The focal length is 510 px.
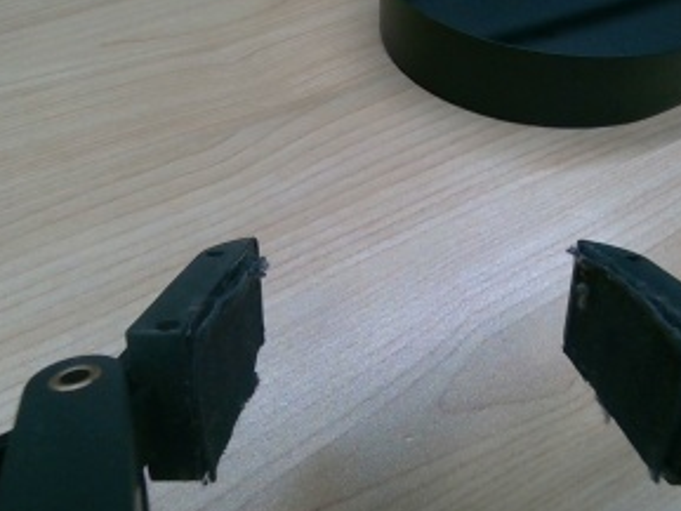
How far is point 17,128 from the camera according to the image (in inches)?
8.32

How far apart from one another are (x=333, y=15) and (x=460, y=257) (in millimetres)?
155

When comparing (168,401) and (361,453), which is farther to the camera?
(361,453)

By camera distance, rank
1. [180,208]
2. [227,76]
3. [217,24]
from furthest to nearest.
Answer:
[217,24] → [227,76] → [180,208]

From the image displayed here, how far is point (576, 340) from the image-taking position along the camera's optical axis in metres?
0.096

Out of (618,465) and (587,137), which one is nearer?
(618,465)

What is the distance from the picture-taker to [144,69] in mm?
231

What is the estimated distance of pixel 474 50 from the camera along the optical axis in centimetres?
18.0

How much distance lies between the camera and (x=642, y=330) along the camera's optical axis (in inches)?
2.98

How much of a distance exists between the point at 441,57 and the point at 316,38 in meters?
0.073

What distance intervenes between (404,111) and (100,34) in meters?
0.159

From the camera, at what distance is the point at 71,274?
0.165 meters

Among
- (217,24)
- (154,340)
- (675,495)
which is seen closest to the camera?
(154,340)

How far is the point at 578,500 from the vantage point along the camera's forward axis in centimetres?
11.6

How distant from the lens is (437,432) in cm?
12.8

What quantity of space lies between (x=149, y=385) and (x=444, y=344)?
0.090m

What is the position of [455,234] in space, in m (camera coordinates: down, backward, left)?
(-0.007, -0.164, -0.037)

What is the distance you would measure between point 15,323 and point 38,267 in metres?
0.020

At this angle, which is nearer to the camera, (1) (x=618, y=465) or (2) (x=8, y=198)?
(1) (x=618, y=465)

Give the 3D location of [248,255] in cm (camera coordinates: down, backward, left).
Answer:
(0.0, -9.4, 1.7)

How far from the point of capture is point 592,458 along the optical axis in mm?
121

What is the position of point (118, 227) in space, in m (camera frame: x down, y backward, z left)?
(-0.010, -0.176, 0.074)

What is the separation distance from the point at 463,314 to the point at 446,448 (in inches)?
1.51
